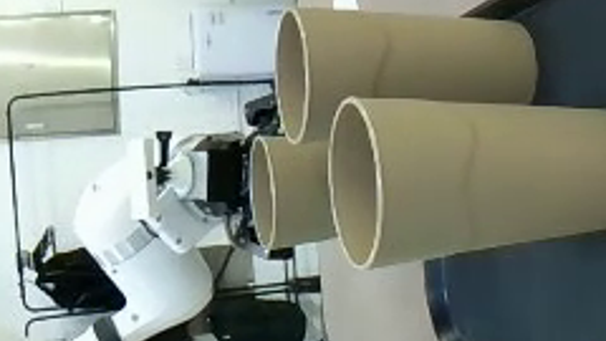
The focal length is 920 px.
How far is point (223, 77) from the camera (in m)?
4.196
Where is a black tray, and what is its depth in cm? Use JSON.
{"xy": [571, 314], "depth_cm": 57.6}
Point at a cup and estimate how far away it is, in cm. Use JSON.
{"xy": [337, 54], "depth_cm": 54.2}
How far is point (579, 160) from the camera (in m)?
0.463
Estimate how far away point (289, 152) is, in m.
0.652
